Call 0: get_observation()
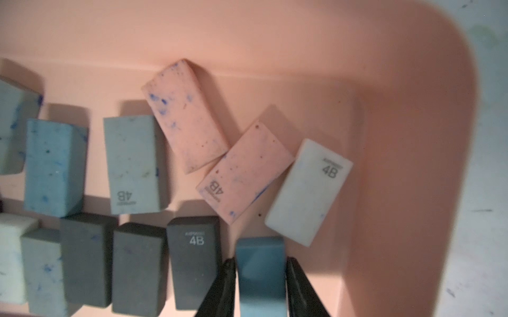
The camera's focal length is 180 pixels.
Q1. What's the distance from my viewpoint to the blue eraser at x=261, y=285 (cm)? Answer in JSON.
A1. {"estimate_cm": 8.7}

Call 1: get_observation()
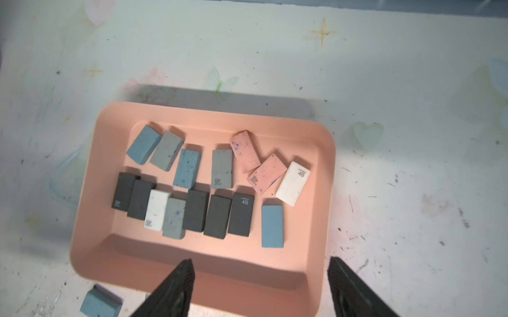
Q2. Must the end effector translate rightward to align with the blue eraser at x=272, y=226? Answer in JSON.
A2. {"estimate": true}

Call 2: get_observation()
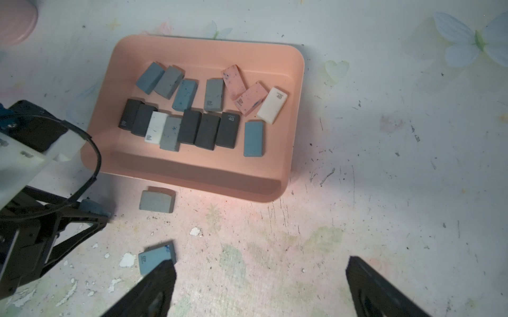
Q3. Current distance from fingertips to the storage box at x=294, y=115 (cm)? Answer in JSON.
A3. {"estimate_cm": 18.3}

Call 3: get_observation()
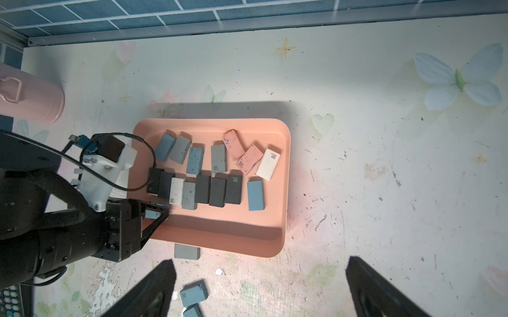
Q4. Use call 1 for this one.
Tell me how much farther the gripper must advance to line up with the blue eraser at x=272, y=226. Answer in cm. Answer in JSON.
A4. {"estimate_cm": 9.2}

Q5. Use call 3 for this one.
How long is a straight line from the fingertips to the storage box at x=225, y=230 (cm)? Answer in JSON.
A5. {"estimate_cm": 22.7}

